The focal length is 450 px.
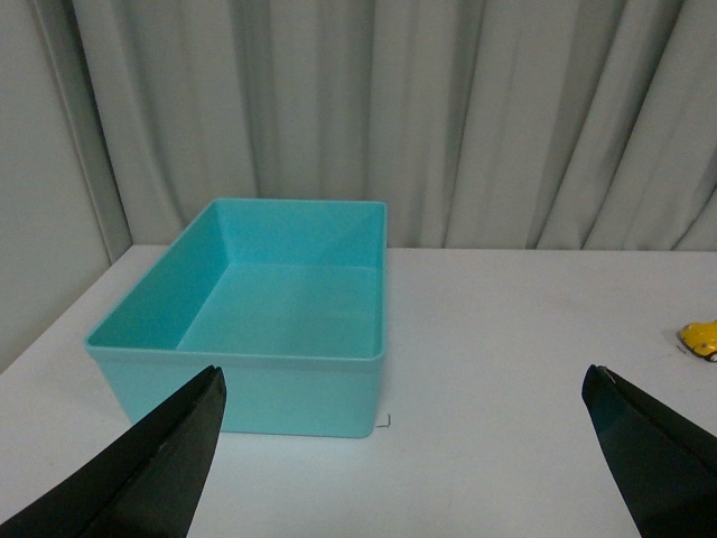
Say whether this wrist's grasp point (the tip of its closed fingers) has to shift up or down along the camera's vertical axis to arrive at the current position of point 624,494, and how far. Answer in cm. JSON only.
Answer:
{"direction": "down", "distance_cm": 2.3}

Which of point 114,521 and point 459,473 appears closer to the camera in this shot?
point 114,521

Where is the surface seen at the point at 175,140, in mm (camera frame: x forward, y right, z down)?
(596, -245, -181)

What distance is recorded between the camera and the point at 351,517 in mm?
336

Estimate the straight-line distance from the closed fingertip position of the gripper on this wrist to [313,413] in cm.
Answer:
29.7

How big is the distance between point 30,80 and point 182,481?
23.35 inches

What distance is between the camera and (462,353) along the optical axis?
497 millimetres

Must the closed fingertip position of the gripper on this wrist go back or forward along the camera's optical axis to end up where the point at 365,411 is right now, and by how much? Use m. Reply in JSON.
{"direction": "forward", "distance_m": 0.270}

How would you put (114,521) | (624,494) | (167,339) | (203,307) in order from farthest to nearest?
(203,307), (167,339), (624,494), (114,521)

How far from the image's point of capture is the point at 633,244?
0.67 m

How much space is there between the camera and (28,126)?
1.626 feet

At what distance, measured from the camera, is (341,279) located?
0.62 metres

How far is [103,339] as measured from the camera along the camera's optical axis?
363 mm

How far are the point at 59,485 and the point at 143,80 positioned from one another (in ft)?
1.99

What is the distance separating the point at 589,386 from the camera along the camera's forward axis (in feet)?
0.33

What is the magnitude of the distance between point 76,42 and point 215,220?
0.888ft

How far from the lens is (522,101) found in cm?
56.4

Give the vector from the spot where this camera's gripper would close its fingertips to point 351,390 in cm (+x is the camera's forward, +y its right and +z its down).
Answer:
(25.0, -1.4, 6.9)

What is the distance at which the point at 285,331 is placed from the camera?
0.52m

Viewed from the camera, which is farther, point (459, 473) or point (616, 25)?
point (616, 25)

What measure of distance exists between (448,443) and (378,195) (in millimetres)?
357

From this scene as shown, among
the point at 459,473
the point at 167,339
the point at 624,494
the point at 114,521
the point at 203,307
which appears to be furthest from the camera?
the point at 203,307

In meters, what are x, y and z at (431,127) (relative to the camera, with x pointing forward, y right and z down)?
(0.580, 0.096, -0.193)

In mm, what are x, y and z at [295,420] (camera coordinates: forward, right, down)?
(387, -55, 126)

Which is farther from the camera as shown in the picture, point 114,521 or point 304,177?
point 304,177

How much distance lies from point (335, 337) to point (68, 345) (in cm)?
30.3

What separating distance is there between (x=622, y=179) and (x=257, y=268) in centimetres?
52.9
